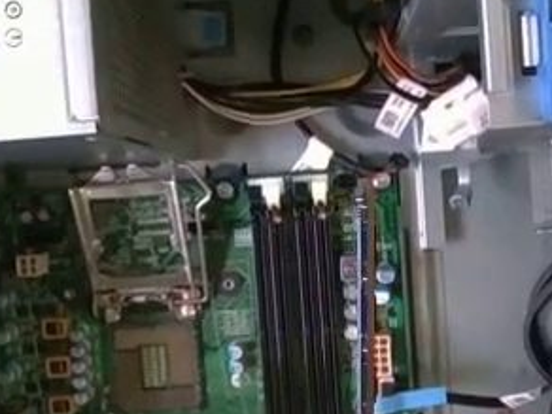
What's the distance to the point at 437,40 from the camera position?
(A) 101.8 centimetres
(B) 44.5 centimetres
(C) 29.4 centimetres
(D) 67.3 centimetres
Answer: C
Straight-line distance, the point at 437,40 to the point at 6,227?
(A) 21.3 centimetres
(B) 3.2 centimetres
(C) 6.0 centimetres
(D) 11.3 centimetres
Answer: A
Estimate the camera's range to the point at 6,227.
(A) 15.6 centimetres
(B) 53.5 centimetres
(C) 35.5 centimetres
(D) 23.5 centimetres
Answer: C
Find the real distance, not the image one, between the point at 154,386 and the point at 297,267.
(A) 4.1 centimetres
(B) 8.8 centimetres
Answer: B
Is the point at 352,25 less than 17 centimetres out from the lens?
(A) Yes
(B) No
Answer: B
